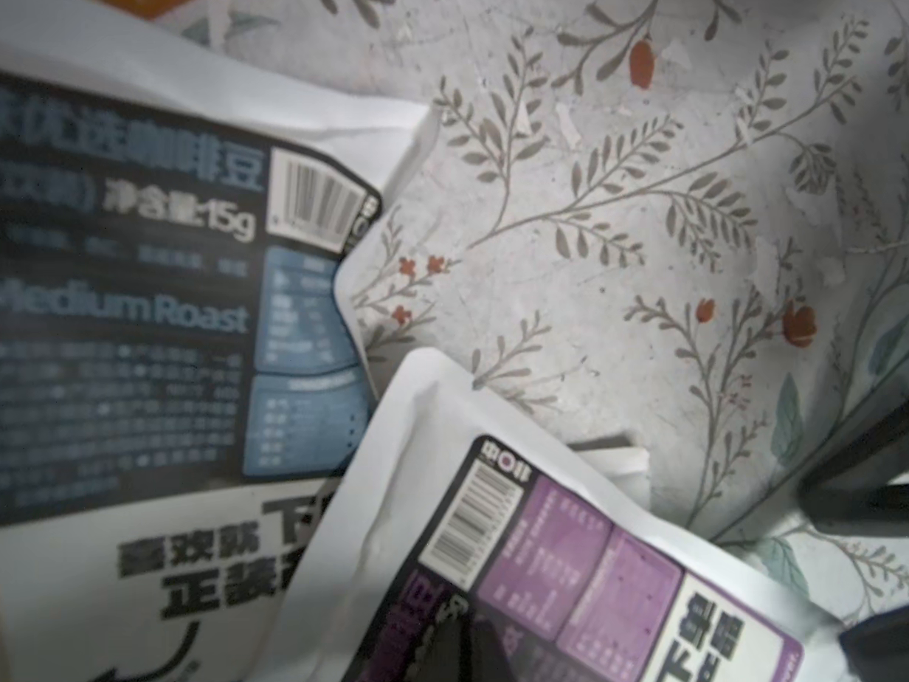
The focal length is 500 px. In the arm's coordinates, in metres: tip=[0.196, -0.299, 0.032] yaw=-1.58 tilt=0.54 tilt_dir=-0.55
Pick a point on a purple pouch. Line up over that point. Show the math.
Purple pouch: pixel (637, 612)
Going straight down, the gripper lands at: (461, 644)
Error right in the picture ≈ 0.038 m
Error up in the picture ≈ 0.001 m
Picture right, in the arm's axes = (cos(yaw), sin(yaw)) = (cos(-1.58), sin(-1.58)) = (-0.009, -1.000)
Picture up, in the arm's axes = (-sin(yaw), cos(yaw)) = (1.000, -0.009)
Move = error right * picture right + error up * picture up = 0.038 * (-0.009, -1.000) + 0.001 * (1.000, -0.009) = (0.001, -0.038) m
Target = tip + move = (0.196, -0.299) + (0.001, -0.038) = (0.197, -0.337) m
Length of the move = sqrt(0.001^2 + (-0.038)^2) = 0.038 m
Lined up already (within 0.02 m)? 0.038 >= 0.02, so no
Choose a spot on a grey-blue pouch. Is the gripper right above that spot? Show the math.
Grey-blue pouch: pixel (21, 305)
Going straight down, the gripper lands at: (461, 644)
Error right in the picture ≈ -0.064 m
Error up in the picture ≈ 0.058 m
Picture right, in the arm's axes = (cos(yaw), sin(yaw)) = (cos(-1.58), sin(-1.58)) = (-0.009, -1.000)
Picture up, in the arm's axes = (-sin(yaw), cos(yaw)) = (1.000, -0.009)
Move = error right * picture right + error up * picture up = -0.064 * (-0.009, -1.000) + 0.058 * (1.000, -0.009) = (0.059, 0.063) m
Target = tip + move = (0.196, -0.299) + (0.059, 0.063) = (0.255, -0.236) m
Length of the move = sqrt(0.059^2 + 0.063^2) = 0.086 m
Lined up (within 0.02 m)? 0.086 >= 0.02, so no
